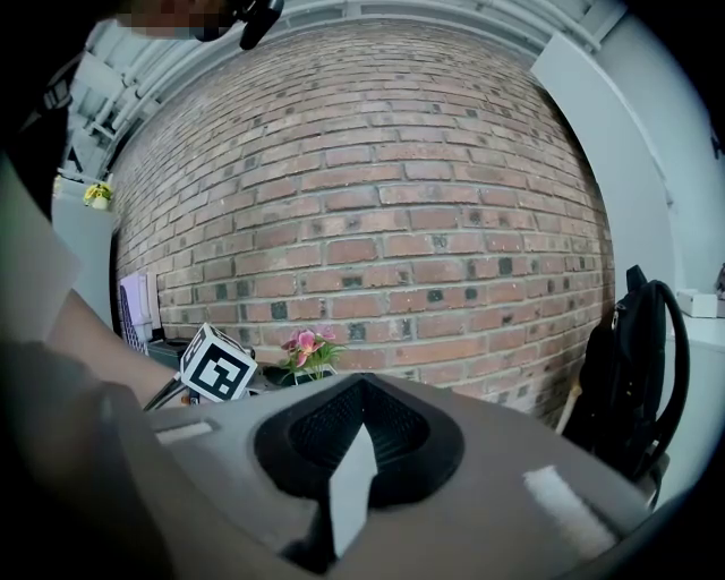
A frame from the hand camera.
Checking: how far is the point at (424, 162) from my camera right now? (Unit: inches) 13.5
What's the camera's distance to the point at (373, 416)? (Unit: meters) 0.090
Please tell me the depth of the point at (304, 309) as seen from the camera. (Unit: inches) 14.4
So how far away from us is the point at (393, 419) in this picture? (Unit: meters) 0.073
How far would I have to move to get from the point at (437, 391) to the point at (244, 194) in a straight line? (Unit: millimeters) 550
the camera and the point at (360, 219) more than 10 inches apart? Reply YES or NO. YES
